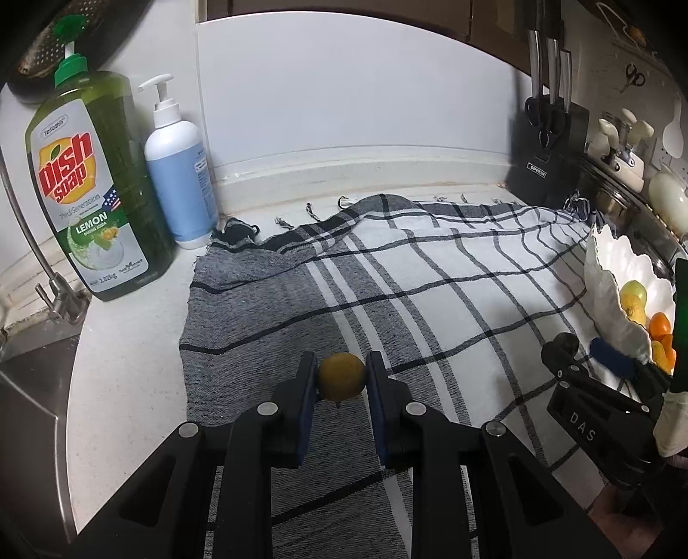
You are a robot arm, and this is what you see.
What's the depth to pixel (359,313)? Answer: 7.9 inches
Please report the distance between the lens and pixel (410,111). Answer: 11.5 inches
Camera-wise, pixel (419,173) or pixel (219,287), which is closer? Answer: pixel (219,287)
Find the distance between pixel (196,432) and the camera. Answer: 2.3 inches
